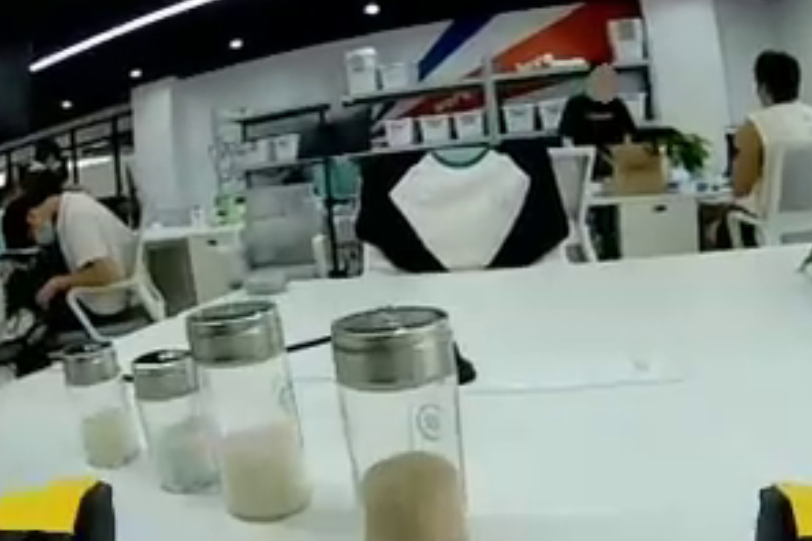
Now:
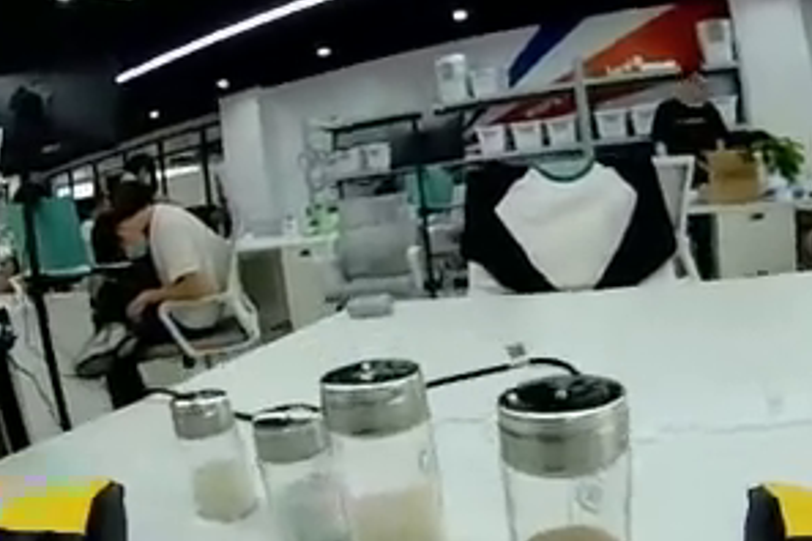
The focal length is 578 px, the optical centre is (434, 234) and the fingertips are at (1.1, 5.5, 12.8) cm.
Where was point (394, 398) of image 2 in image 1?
[250, 329]
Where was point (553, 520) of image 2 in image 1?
[395, 447]
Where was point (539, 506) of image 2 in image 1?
[376, 427]
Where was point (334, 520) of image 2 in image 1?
[207, 459]
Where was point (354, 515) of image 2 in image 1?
[222, 452]
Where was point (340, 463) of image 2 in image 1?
[211, 403]
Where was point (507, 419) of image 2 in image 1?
[341, 338]
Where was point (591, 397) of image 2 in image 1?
[418, 320]
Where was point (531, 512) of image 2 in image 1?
[368, 433]
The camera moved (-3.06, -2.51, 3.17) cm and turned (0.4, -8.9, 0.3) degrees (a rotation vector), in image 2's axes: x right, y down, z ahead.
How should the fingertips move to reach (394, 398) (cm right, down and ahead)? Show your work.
Match in image 1: (250, 329)
Lens distortion: small
With the camera's turn undone = (250, 329) rotated by (-0.4, 8.9, -0.3) degrees = (345, 330)
Disparity in y = 330 - 398 = -68 px
Pixels from centre = 330 - 234 = 96 px
Depth = (focal length * move down - pixels from centre * move ahead) / disparity = (578 * (-2.51) - 96 * 3.17) / (-68) = (-1450.78 - 304.32) / (-68) = -1755.1 / (-68) = 25.8 cm
Right of the camera ≈ -1.8 cm
Down from the camera ≈ 7.5 cm
Offset = (right, down, depth) - fingertips = (-1.8, 7.5, 25.8) - (1.1, 5.5, 12.8) = (-2.9, 2.0, 13.0) cm
Would the fingertips close on that exact spot? no
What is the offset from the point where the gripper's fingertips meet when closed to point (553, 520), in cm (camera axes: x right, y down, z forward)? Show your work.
Match in image 1: (395, 447)
Lens distortion: too large to triangulate
Depth by eye ≈ 20.2 cm
Right of the camera ≈ 4.6 cm
Down from the camera ≈ 11.1 cm
Offset = (right, down, depth) - fingertips = (4.6, 11.1, 20.2) - (1.1, 5.5, 12.8) = (3.5, 5.6, 7.4) cm
Would the fingertips close on that exact spot? no
